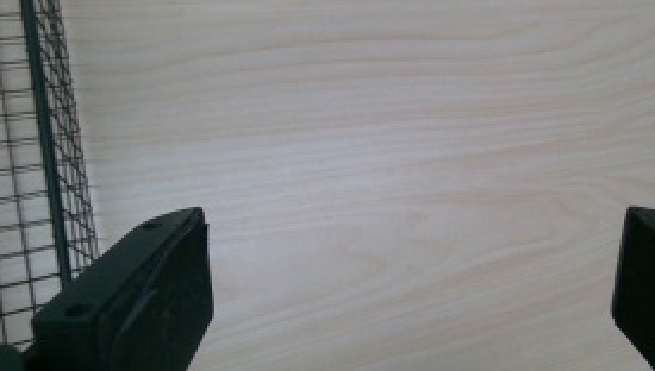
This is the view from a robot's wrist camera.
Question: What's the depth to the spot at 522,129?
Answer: Looks like 12.6 inches.

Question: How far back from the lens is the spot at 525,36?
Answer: About 13.5 inches.

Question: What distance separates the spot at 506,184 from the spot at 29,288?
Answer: That's roughly 10.0 inches.

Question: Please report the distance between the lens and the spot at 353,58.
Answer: The depth is 12.0 inches.

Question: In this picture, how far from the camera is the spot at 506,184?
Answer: I'd estimate 12.1 inches.

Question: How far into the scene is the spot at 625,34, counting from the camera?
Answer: 14.4 inches from the camera.

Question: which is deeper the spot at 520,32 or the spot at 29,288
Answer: That's the spot at 520,32.

